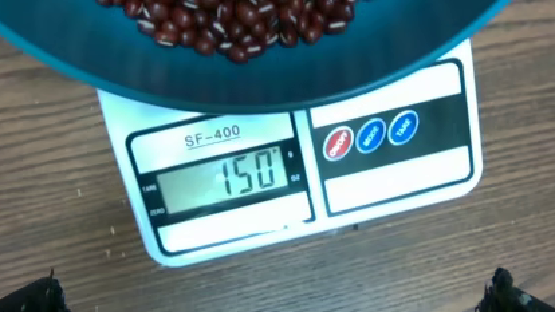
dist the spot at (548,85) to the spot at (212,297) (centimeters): 19
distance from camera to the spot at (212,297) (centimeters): 21
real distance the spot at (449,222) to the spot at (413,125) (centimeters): 6
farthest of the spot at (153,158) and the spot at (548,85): spot at (548,85)
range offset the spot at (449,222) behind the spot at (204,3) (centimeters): 7
